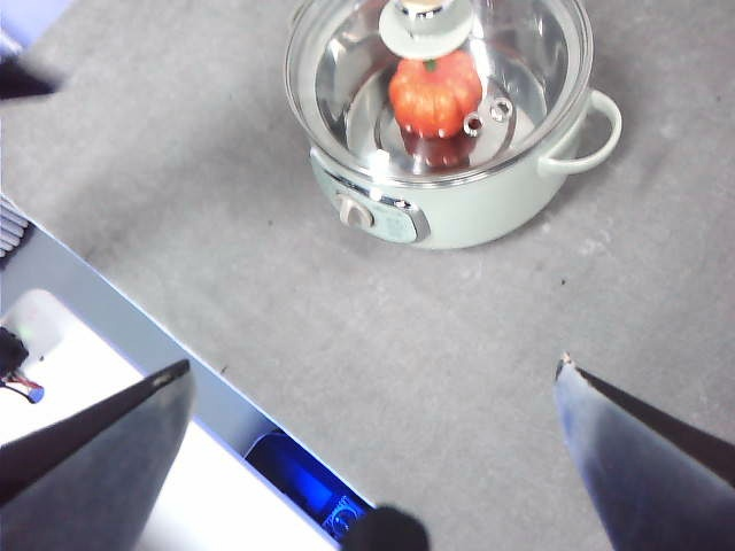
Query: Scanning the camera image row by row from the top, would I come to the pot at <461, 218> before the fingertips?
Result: Yes.
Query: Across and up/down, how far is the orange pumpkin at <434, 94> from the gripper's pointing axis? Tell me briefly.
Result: Go 2.0 inches to the right and 2.2 inches up.
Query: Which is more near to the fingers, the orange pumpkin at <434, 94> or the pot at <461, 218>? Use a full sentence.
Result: The fingertips lie closer to one of the orange pumpkin at <434, 94> and the pot at <461, 218>: the pot.
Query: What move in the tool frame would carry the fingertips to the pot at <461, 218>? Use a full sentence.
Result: Go 2.7 inches to the right, 1.5 inches down and 11.5 inches forward.
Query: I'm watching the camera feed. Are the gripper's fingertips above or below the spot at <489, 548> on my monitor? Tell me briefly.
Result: In the picture, the gripper's fingertips are above the spot at <489, 548>.
